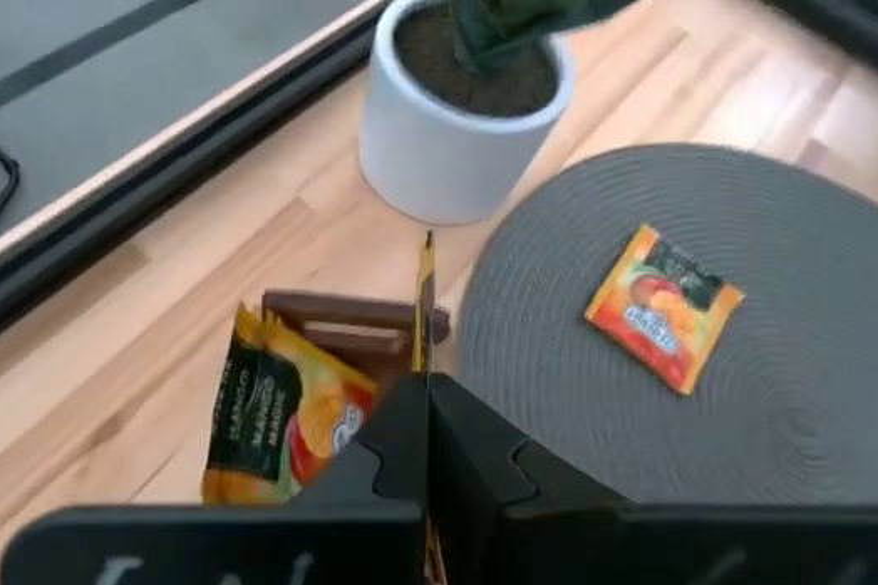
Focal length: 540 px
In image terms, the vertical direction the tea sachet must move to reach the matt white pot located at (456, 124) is up.
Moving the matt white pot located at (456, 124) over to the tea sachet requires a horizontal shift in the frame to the right.
